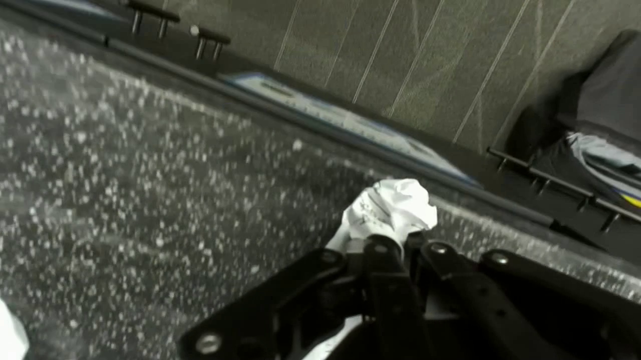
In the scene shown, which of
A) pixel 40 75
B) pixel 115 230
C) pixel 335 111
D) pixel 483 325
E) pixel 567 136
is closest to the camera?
pixel 483 325

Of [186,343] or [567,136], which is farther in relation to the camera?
[567,136]

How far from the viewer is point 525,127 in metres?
1.00

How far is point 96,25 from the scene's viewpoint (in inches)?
13.90

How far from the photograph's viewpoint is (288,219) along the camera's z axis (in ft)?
0.56

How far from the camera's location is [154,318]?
19.0 cm

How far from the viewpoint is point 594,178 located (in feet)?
2.76

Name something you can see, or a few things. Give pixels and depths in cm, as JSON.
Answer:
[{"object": "small white wad", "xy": [392, 207], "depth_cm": 15.4}]

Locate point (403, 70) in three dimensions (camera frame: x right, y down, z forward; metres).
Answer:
(0.223, -0.302, 0.996)

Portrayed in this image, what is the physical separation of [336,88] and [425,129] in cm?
28.1

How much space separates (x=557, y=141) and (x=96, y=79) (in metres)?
0.97

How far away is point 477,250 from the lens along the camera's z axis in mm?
178

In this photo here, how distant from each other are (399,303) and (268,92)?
1.088 ft

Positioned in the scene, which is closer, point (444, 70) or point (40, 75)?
point (40, 75)

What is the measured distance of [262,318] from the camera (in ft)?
0.30

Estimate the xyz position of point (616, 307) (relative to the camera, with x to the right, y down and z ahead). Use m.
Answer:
(0.077, 0.033, 0.096)

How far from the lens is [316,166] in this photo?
16.4 centimetres
